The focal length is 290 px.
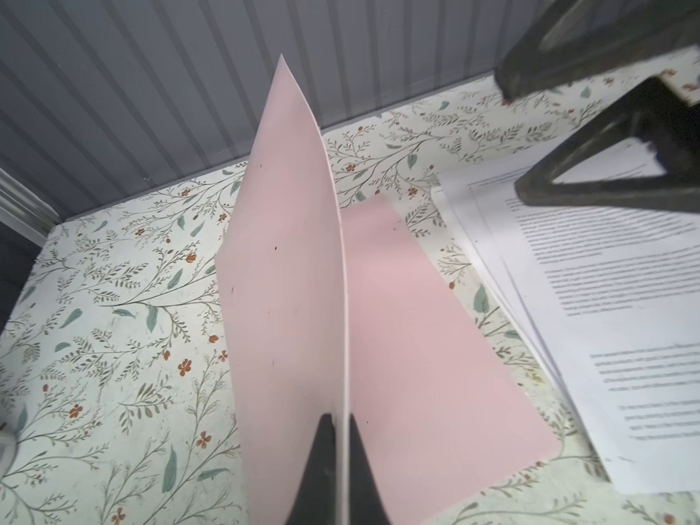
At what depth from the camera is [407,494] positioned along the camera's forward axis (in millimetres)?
228

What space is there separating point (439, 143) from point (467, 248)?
0.18 m

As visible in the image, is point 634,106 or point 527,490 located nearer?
point 634,106

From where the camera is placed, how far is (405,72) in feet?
1.72

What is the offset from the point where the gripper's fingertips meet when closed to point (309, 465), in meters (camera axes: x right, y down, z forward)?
(-0.004, -0.004, -0.022)

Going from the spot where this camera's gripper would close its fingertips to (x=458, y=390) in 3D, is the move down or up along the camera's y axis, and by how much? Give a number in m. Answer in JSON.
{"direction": "down", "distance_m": 0.053}

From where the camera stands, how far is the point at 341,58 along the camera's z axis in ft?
1.57

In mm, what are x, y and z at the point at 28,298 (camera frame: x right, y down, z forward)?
(-482, 50, 414)

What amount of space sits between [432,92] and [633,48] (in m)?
0.52

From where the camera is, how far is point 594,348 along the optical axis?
10.35 inches

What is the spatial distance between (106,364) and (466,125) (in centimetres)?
57.1

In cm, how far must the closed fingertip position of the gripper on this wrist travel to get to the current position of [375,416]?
18.4

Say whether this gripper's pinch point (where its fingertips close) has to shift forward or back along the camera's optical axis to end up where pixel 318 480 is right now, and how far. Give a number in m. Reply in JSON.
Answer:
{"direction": "back", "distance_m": 0.027}

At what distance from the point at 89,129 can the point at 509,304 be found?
25.28 inches

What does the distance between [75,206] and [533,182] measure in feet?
2.40

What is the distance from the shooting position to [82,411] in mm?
306

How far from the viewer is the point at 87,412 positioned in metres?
0.30

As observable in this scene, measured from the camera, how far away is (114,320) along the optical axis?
14.44 inches

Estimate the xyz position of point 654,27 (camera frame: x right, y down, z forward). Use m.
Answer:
(0.078, -0.057, 0.080)

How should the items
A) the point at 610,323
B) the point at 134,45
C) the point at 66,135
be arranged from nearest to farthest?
the point at 610,323
the point at 134,45
the point at 66,135

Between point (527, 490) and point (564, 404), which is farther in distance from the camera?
point (564, 404)

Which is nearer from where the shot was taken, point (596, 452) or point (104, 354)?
point (596, 452)

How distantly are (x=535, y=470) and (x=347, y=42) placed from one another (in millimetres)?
546

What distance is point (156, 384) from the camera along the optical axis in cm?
30.9

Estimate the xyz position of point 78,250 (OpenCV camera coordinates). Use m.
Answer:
(-0.441, -0.019, 0.454)

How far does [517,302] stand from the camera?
0.970 feet

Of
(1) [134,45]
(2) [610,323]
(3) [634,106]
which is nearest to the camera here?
(3) [634,106]
